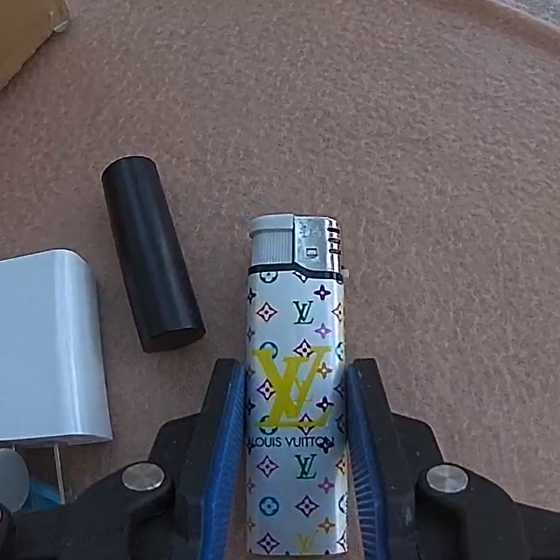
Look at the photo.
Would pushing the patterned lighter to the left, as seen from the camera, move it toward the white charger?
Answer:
yes
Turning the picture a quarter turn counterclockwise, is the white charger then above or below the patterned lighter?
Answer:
below
